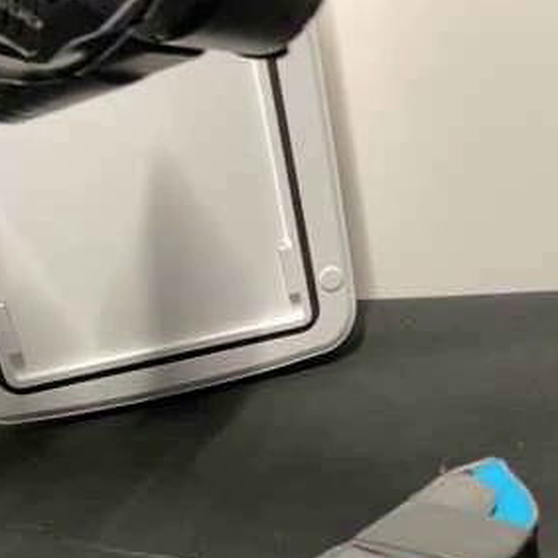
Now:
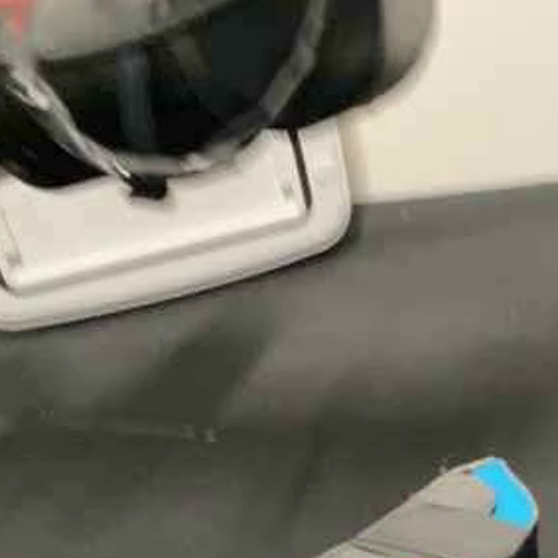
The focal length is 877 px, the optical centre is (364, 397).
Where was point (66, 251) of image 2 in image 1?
[69, 349]
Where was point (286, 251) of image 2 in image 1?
[290, 351]
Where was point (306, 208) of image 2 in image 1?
[312, 314]
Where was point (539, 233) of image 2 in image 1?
[544, 347]
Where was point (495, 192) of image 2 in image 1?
[500, 295]
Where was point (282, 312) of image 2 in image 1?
[285, 419]
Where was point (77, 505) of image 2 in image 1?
out of view
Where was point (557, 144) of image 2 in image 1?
out of view
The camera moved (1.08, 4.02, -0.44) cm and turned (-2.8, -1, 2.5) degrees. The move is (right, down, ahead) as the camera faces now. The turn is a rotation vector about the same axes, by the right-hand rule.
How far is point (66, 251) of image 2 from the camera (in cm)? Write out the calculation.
In image 1: (69, 349)
Lens distortion: small
Corrected for the turn = (69, 349) rotated by (2.8, 1, -2.5) degrees = (82, 319)
Shift in y = 319 − 251 = 68 px
Pixels from centre = 319 − 397 = -78 px
Depth = (focal length × move down − pixels from centre × move ahead) ÷ shift = (877 × 4.02 − (-78) × (-0.44)) ÷ 68 = (3525.54 − 34.32) ÷ 68 = 3491.22 ÷ 68 = 51.3 cm
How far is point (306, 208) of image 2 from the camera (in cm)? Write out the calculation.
In image 1: (312, 314)
Lens distortion: small
Corrected for the turn = (312, 314) rotated by (2.8, 1, -2.5) degrees = (323, 273)
Shift in y = 273 − 208 = 65 px
Pixels from centre = 273 − 397 = -124 px
Depth = (focal length × move down − pixels from centre × move ahead) ÷ shift = (877 × 4.02 − (-124) × (-0.44)) ÷ 65 = (3525.54 − 54.56) ÷ 65 = 3470.98 ÷ 65 = 53.4 cm
